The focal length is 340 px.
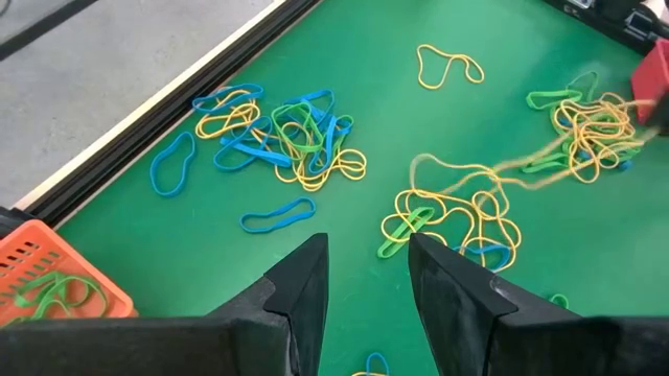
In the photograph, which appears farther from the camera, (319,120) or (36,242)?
(319,120)

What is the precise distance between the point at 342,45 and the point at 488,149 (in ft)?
0.770

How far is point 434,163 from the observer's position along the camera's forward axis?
0.399 metres

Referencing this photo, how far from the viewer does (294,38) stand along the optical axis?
45.0cm

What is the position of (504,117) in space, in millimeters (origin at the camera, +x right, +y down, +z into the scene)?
(219, -97, 441)

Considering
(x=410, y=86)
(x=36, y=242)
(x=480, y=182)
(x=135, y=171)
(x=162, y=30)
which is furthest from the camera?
(x=162, y=30)

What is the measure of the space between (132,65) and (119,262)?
4.551ft

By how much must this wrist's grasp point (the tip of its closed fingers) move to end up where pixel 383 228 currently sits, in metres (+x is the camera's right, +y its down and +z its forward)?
(0.038, 0.020, 0.249)

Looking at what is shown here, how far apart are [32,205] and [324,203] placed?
27.4 cm

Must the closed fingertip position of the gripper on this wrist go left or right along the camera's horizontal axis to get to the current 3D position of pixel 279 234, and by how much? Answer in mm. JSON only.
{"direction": "left", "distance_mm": 69}

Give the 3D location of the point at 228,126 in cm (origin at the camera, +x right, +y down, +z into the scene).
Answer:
(-12.3, -7.2, 37.9)

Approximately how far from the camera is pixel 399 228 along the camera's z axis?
35.7cm

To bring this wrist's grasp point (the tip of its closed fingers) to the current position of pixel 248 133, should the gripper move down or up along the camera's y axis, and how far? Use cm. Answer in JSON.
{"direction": "up", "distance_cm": 8.4}

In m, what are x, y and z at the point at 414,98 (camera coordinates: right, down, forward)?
(0.099, -0.119, 0.434)

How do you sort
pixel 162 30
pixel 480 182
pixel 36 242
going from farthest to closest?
pixel 162 30 > pixel 480 182 > pixel 36 242

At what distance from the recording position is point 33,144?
1.210 metres

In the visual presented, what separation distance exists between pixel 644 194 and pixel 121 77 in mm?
1641

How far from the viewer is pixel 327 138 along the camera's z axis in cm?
37.4

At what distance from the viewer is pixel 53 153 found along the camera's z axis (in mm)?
1204

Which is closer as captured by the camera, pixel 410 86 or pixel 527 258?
pixel 527 258

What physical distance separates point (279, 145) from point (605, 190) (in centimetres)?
40.1

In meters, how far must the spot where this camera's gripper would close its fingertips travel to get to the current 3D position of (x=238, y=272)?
0.246

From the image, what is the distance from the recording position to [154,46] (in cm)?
143.9

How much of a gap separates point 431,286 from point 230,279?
272mm

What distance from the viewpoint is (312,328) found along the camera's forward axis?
75 mm

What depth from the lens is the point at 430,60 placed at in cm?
46.4

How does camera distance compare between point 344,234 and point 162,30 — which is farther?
point 162,30
